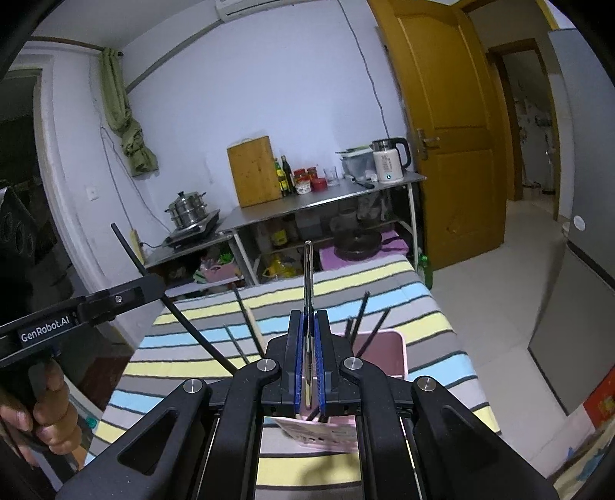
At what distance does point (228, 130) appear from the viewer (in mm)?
1403

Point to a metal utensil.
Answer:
[307,277]

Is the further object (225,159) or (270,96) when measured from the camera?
(225,159)

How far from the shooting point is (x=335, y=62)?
1.19 m

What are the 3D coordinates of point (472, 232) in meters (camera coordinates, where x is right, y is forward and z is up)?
(1.209, 1.404, 0.186)

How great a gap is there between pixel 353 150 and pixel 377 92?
0.54 metres

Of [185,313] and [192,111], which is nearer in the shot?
[185,313]

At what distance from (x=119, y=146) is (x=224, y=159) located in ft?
2.79

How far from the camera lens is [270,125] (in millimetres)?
1404

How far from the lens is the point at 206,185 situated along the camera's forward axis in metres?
1.56

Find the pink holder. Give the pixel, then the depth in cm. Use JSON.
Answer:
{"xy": [387, 355], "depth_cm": 23.8}

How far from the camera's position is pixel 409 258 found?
1389 millimetres

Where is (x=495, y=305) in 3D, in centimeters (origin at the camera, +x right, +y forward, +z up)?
(114.2, 106.2, -28.8)

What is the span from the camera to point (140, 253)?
1282 millimetres

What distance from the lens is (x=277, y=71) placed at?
1.22 m

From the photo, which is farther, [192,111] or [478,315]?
[192,111]

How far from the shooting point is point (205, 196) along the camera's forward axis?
1595 mm

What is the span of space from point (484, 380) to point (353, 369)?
3.843 feet

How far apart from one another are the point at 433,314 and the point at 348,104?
58.69 inches
